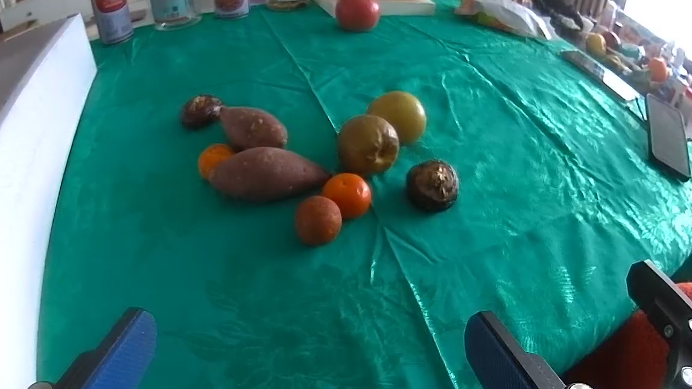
The true width of the yellow-orange round fruit near x=318, y=218 is 3.0 cm.
The direct distance between the yellow-orange round fruit near x=318, y=218 and the apple near x=358, y=11 works out to 39.4 cm.
Between the rough orange fruit near x=348, y=191 and the apple near x=358, y=11, the nearer to the camera turns out to be the rough orange fruit.
